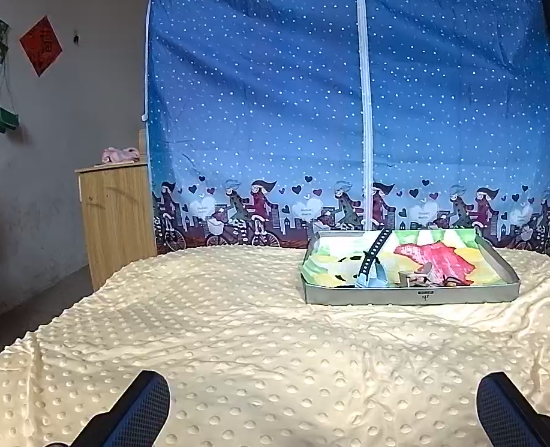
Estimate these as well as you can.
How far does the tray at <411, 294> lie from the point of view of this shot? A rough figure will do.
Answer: around 0.51 m
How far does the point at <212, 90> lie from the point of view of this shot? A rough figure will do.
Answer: around 1.23 m
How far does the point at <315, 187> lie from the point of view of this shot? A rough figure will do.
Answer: around 1.20 m
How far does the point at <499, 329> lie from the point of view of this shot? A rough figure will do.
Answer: around 0.44 m
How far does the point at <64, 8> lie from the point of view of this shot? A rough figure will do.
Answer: around 2.09 m
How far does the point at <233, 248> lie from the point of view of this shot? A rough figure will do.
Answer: around 0.79 m
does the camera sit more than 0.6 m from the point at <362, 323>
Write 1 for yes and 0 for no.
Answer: 0
